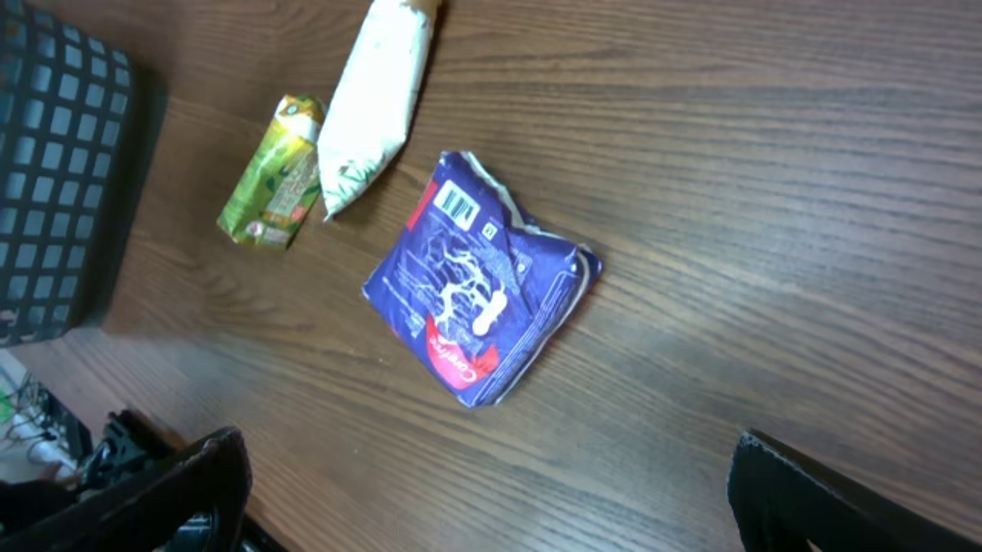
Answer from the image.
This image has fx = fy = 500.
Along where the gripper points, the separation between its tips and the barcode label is 243 mm.
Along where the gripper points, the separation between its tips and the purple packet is 210 mm.
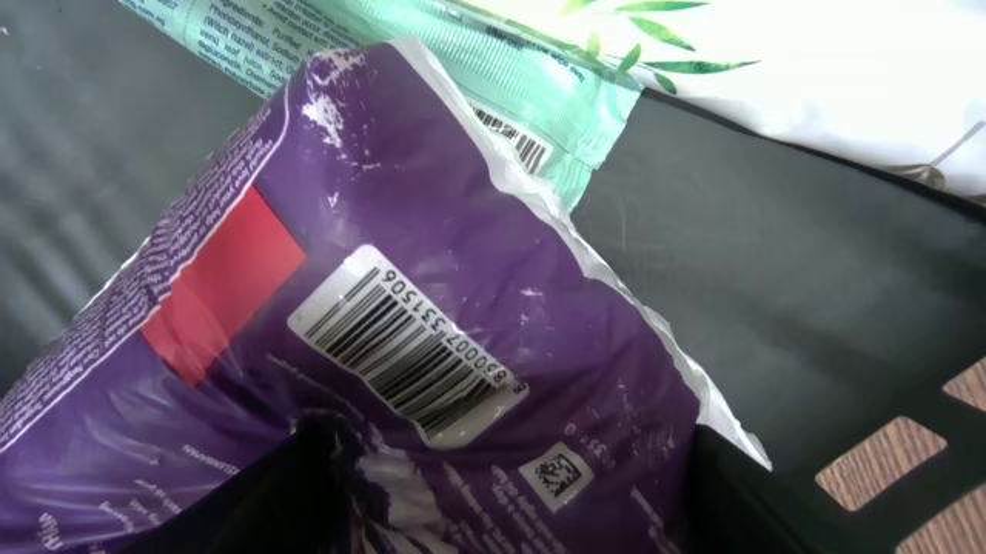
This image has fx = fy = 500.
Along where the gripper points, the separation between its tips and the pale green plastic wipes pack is 61 mm.
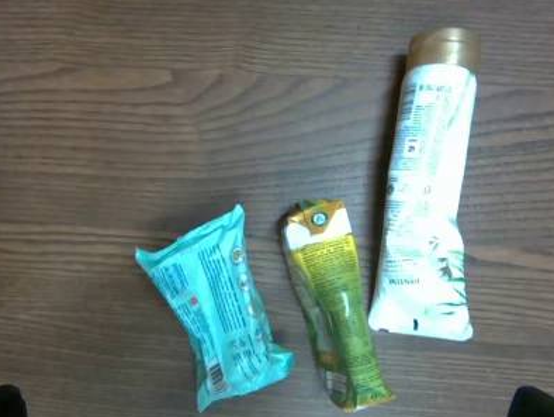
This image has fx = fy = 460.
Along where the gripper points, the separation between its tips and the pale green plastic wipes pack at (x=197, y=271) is 207 mm.
